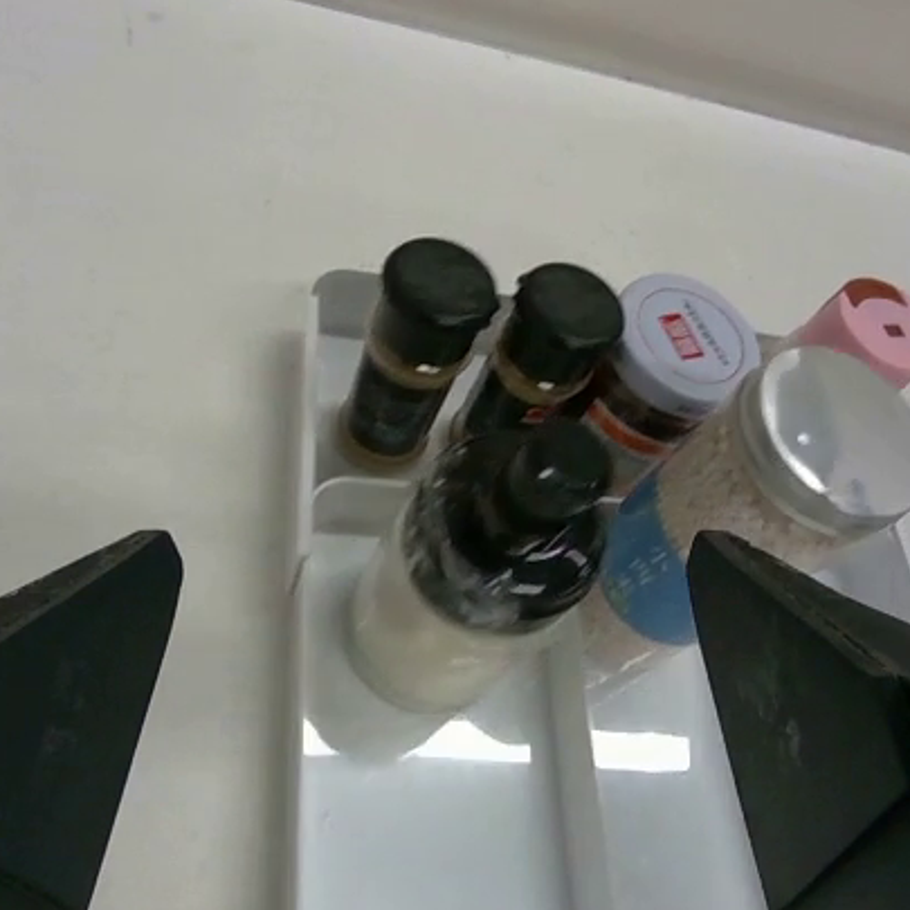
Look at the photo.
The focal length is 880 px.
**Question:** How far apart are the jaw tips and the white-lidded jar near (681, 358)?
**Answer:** The fingertips are 202 millimeters from the white-lidded jar near (681, 358).

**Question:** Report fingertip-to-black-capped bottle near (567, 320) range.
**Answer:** Something like 172 millimeters.

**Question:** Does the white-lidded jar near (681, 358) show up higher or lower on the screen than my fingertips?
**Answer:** In the 2D image, the white-lidded jar near (681, 358) appears higher than the fingertips.

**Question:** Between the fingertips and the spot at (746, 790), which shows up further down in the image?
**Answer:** The spot at (746, 790) is further down in the image.

